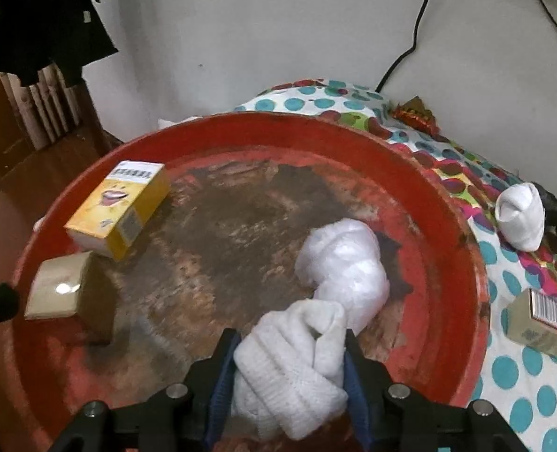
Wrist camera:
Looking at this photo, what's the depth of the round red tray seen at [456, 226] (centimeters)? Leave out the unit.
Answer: 16.5
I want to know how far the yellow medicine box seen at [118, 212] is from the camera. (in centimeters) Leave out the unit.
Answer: 19.0
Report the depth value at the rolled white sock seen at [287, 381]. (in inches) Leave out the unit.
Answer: 3.3
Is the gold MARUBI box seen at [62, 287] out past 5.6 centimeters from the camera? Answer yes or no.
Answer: Yes.
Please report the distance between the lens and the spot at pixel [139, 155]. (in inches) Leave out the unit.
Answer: 10.1
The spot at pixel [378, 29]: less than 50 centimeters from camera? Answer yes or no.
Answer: Yes.
